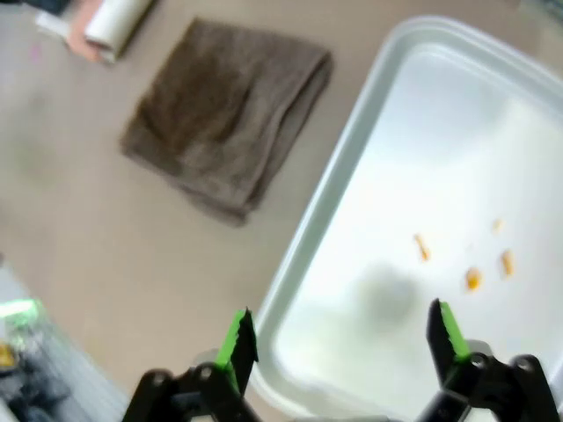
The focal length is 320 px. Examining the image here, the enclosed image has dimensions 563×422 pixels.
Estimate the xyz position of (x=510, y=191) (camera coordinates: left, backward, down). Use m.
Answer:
(-0.188, -0.211, -0.024)

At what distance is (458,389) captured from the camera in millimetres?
75

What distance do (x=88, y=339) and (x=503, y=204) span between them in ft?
1.467

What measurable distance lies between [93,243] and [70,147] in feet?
0.418

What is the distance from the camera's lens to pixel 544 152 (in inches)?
7.94

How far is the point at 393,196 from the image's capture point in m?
0.237

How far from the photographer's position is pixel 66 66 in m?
0.349

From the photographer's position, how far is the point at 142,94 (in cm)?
30.4

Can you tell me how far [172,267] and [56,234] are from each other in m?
0.186

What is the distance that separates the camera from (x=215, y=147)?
264 mm

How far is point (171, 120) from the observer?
0.277 metres

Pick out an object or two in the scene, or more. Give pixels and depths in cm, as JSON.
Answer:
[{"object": "silver tray", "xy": [422, 157], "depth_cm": 23.2}, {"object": "folded brown cloth", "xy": [229, 133], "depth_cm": 26.1}]

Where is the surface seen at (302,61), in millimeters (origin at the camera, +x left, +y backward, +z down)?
(-21, -244, -132)

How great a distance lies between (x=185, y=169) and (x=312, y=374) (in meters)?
0.207

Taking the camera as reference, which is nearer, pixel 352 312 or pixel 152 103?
pixel 352 312

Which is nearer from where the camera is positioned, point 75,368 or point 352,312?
point 352,312

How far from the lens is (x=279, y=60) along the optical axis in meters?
0.251

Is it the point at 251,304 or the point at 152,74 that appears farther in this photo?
the point at 152,74
